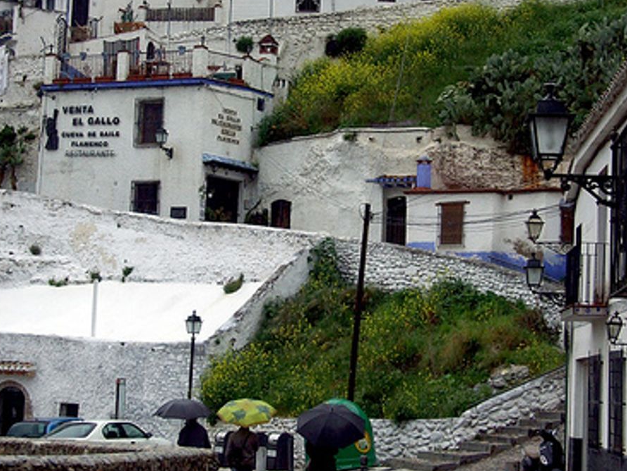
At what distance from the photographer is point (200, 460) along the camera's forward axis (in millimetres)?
15942

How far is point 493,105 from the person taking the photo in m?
42.3

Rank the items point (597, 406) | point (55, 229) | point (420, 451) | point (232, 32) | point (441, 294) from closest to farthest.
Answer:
1. point (597, 406)
2. point (420, 451)
3. point (441, 294)
4. point (55, 229)
5. point (232, 32)

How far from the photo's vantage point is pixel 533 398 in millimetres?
29309

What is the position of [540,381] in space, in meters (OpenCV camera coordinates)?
(4.96, 3.20, 29.36)

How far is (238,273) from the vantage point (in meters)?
37.7

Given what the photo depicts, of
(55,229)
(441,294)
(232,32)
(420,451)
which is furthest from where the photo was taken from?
(232,32)

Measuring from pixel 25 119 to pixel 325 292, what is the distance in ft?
61.8

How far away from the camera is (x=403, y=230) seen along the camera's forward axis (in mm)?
41101

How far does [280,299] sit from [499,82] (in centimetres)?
1163

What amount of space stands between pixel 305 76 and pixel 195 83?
6114 mm

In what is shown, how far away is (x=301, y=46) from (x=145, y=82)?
8368mm

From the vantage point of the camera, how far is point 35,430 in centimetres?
2626

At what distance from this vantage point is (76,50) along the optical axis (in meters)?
53.5

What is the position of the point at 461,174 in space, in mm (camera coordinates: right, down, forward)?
(4552, -1860, 41180)

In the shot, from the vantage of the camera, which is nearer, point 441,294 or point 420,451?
point 420,451

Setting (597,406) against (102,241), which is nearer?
(597,406)

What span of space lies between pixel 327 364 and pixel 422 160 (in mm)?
9932

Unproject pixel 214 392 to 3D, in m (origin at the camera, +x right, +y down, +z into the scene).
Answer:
(-2.40, 3.78, 32.44)

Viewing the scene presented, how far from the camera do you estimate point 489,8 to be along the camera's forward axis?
49307 mm

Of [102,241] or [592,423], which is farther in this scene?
[102,241]

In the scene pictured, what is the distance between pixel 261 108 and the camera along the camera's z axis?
46457 millimetres

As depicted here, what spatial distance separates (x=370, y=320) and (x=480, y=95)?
11779 mm
